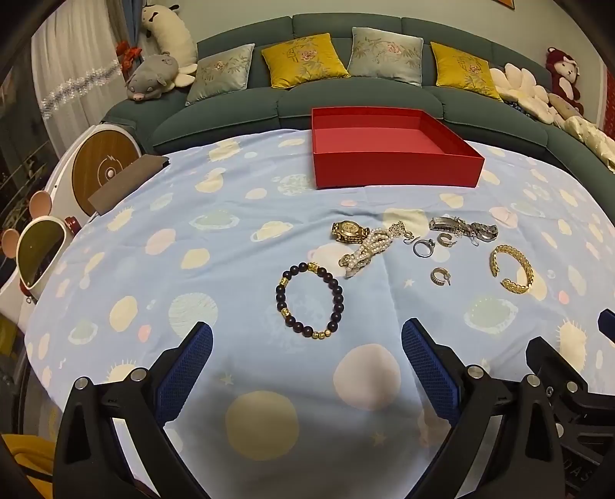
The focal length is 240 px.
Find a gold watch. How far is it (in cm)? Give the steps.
Position in the image: (346, 231)
Endpoints: (331, 227), (366, 236)
Apparent size = sqrt((366 - 331)^2 + (236 - 227)^2) = 36 px
True size: about 3.5 cm
Distance = focal length * true size / apparent size = 240 * 3.5 / 36 = 23.3 cm
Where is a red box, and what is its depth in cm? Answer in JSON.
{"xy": [421, 158], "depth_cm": 24.8}
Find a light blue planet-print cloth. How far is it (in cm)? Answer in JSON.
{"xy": [285, 415], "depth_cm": 13.1}
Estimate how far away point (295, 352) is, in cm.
16.2
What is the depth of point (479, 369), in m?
0.063
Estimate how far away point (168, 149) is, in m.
0.974
